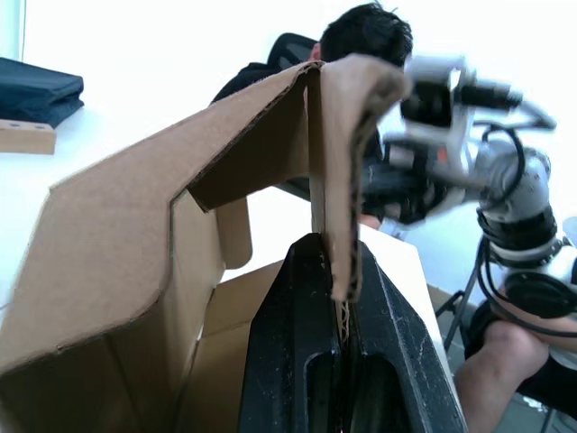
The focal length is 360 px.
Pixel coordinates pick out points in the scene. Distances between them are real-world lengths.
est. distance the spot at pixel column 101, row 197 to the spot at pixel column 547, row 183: 0.344 meters
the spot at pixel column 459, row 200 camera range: 0.248 meters
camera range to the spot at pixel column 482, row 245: 0.367 meters
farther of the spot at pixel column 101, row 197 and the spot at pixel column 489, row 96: The spot at pixel column 489, row 96
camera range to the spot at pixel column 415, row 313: 0.068 meters
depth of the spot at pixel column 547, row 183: 0.298 meters
